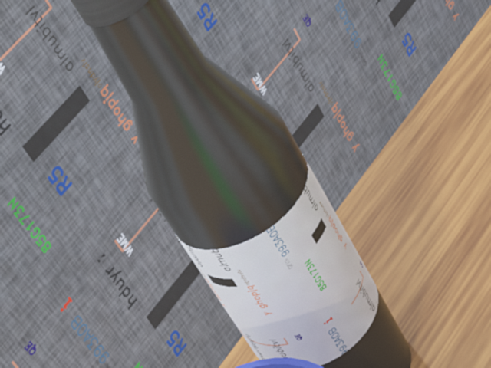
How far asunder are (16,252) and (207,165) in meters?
0.41

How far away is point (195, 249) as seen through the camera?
0.50m

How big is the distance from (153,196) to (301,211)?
0.188 feet

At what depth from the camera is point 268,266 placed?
499mm

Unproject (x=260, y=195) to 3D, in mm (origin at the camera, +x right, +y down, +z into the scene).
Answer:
(6, 4, 482)

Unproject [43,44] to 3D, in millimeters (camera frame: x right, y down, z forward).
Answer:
(-133, -92, 845)

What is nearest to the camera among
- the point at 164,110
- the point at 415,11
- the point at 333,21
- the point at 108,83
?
the point at 164,110

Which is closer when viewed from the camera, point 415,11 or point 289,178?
point 289,178

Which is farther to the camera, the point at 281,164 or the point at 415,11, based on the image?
the point at 415,11

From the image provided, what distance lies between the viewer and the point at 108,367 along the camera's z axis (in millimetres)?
922

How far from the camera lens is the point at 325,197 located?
0.52m

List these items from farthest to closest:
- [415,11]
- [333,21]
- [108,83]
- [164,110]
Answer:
1. [415,11]
2. [333,21]
3. [108,83]
4. [164,110]

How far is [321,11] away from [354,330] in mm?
542

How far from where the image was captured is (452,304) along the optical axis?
22.93 inches

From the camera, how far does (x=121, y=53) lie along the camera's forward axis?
45.6cm

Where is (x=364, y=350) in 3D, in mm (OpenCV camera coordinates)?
(50, 70, 538)

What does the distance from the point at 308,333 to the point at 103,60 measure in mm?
408

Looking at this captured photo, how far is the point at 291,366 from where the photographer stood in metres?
0.47

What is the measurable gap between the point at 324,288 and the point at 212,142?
8.4cm

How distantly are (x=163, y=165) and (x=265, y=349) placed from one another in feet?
0.33

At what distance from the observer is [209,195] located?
477 mm

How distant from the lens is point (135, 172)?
0.92 metres
